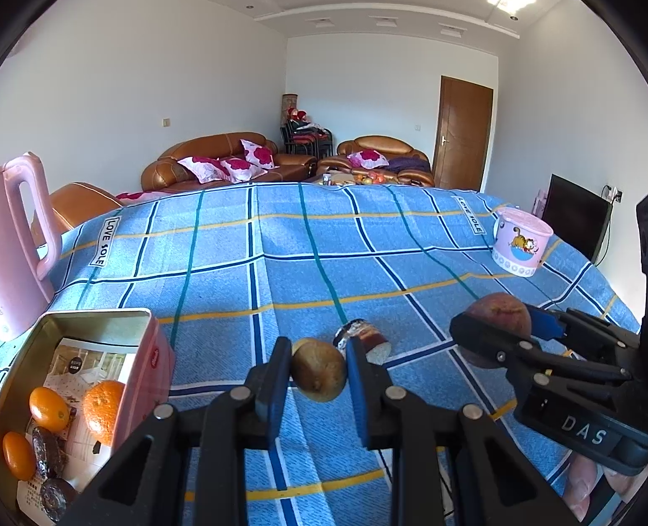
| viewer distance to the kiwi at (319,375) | 0.10 m |
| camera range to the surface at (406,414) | 0.07 m |
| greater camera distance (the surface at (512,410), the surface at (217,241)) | the surface at (217,241) |
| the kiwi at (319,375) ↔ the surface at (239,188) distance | 0.34 m |
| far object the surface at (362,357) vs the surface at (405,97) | the surface at (405,97) |
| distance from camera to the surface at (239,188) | 0.37 m |
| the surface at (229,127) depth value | 2.86 m |
